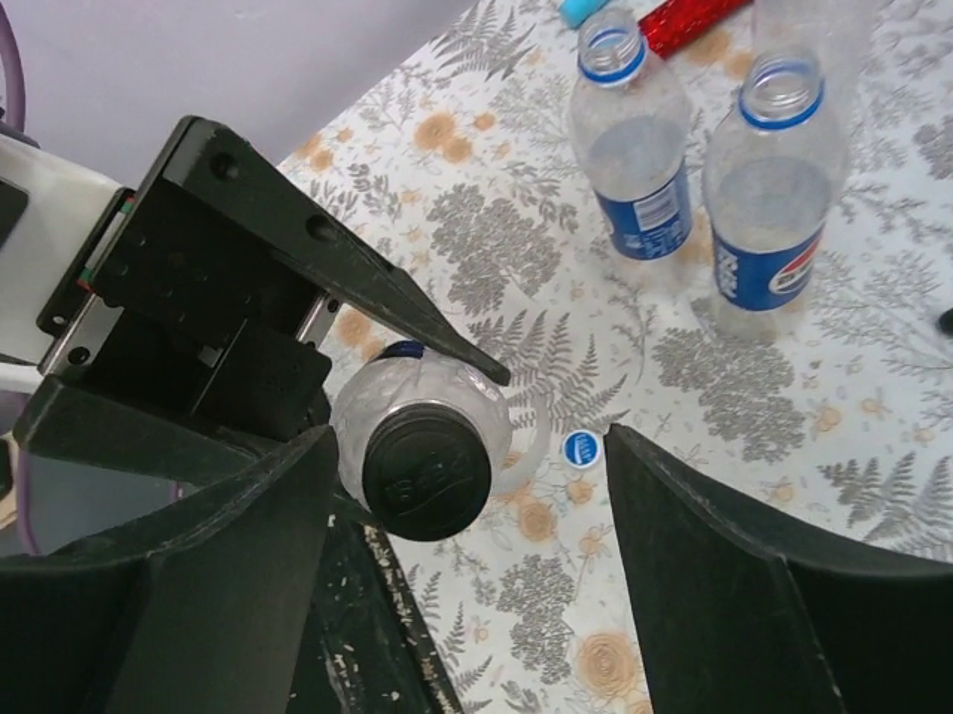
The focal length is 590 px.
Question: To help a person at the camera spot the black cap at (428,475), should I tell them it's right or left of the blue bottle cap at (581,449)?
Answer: Left.

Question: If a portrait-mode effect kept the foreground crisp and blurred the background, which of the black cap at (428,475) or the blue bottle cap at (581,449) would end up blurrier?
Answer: The blue bottle cap.

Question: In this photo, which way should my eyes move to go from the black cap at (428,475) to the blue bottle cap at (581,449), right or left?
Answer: Right.

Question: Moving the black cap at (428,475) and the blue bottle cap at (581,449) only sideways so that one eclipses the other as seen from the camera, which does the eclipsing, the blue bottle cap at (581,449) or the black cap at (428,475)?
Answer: The black cap.

